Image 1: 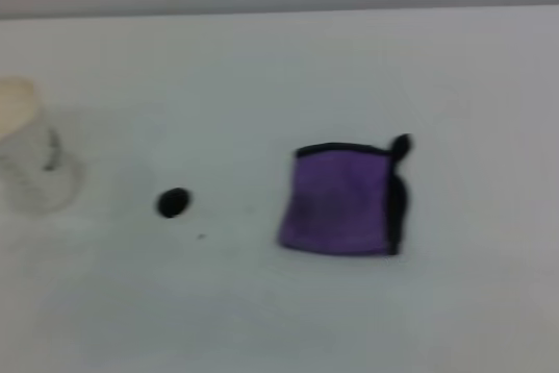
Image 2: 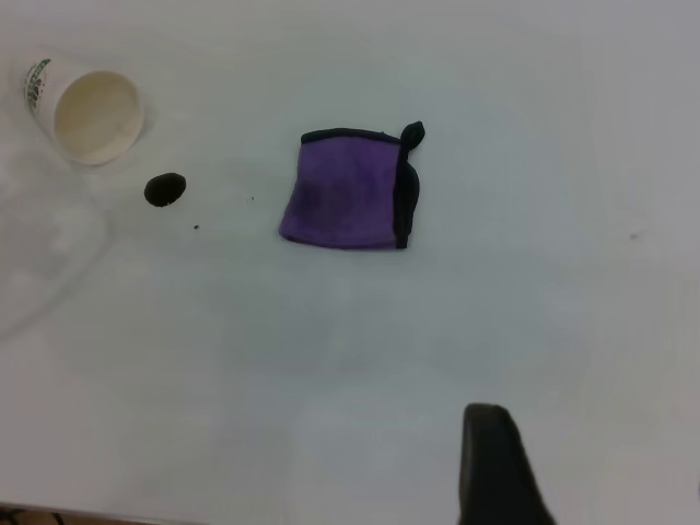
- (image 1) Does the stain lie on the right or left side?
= left
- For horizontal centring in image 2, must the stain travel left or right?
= right
